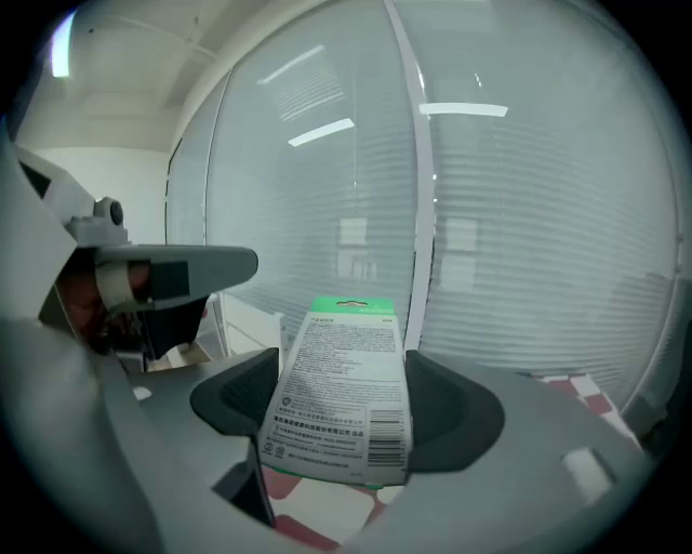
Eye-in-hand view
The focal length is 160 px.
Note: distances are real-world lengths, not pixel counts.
[request] Point 363,134 and point 307,183: distance? Reply in plain English.
[reply] Between point 363,134 and point 307,183, the distance is 19.1 cm.
[request] I want the depth gap: how far behind point 224,276 is point 388,251? Reply in plain English.
[reply] The front-to-back separation from point 224,276 back to point 388,251 is 26.5 cm.
[request] depth from camera for point 335,250
Reply in plain English.
[reply] In camera coordinates, point 335,250 has a depth of 40.6 cm.
[request] Give the depth of point 307,183 relative to the camera. Reply in plain English.
[reply] Measured from the camera, point 307,183 is 40.6 cm away.
[request] For this photo, is point 251,162 or point 363,134 closer to the camera? Reply in plain English.
[reply] Weighing point 251,162 against point 363,134 for camera distance, the nearer is point 363,134.
[request] Estimate, in the real 3D scene, the distance from point 388,251 to point 251,162. Reply in plain English.
[reply] The distance separating point 388,251 and point 251,162 is roughly 59.6 cm.
